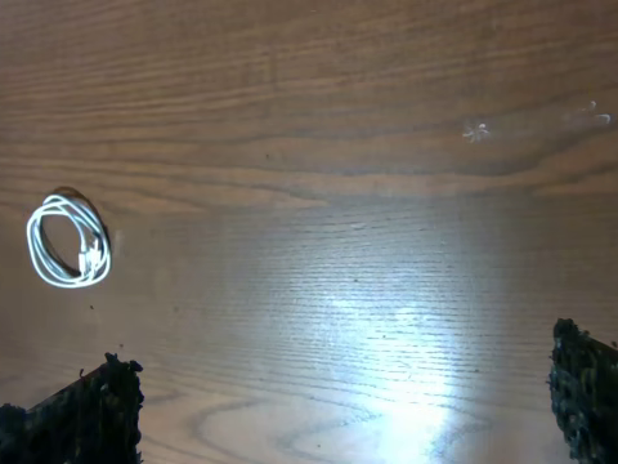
camera to pixel (144, 187) distance pls
1: 0.220 meters
2: 0.583 meters
3: 0.358 meters
3
Check: pixel (411, 36) nearer than 0.6 meters to camera?
1: Yes
2: No
1
What is the distance between the camera and pixel (89, 343)?
1: 0.178 meters
2: 0.278 meters
3: 0.435 meters
4: 0.114 meters
3
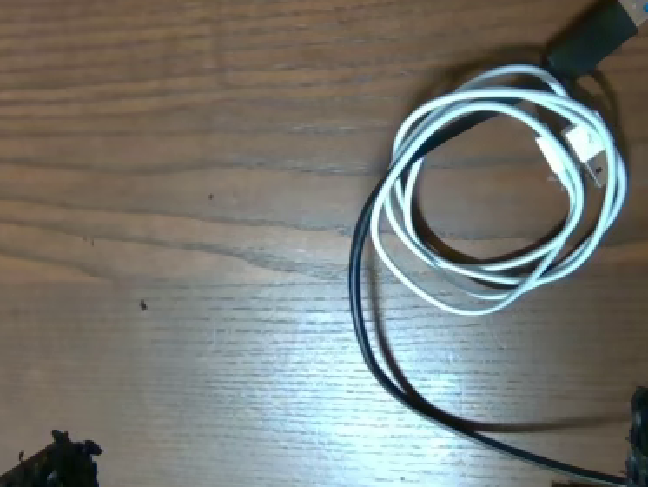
camera to pixel (290, 294) distance pls
1: 0.255 meters
2: 0.180 meters
1
Check: pixel (457, 127) nearer than 0.5 meters to camera?
1: Yes
2: No
1
What is the distance between the camera and pixel (577, 103)?
1: 0.192 meters
2: 0.094 meters
3: 0.134 meters
4: 0.275 meters
1
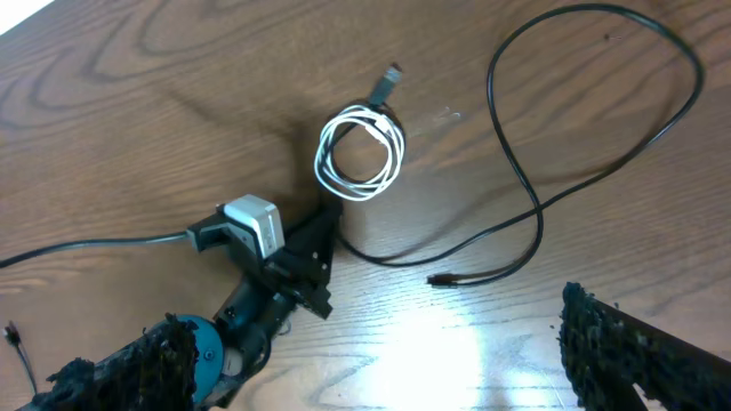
camera to pixel (287, 348) distance pls
1: 0.121 meters
2: 0.063 meters
3: 0.445 meters
4: 0.232 meters
3
Check: pixel (378, 101) nearer than 0.51 meters to camera?
1: No
2: Yes
2
What is the distance between the camera and pixel (390, 251)?
1: 0.391 meters
2: 0.247 meters
1
